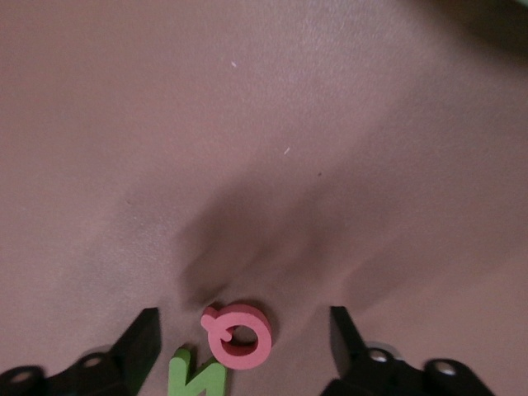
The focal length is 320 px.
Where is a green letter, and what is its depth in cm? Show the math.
Position in the image: (209, 379)
Endpoints: (169, 372), (226, 372)
Size in pixels = 226 − 169 = 57 px
Physical size ≈ 3.0 cm
Depth = focal length × physical size ÷ size in pixels = 320 × 3.0 ÷ 57 = 16.8 cm
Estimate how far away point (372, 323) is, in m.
0.16
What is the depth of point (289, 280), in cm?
16.0
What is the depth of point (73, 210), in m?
0.16
